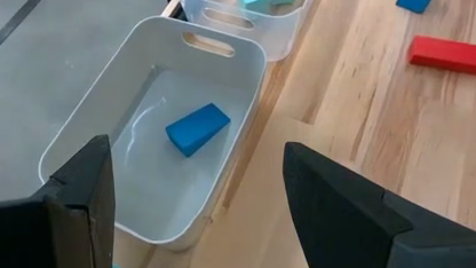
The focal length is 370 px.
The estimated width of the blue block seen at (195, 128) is 1.2 in.
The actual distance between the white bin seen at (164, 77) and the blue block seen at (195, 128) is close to 3.4 in.
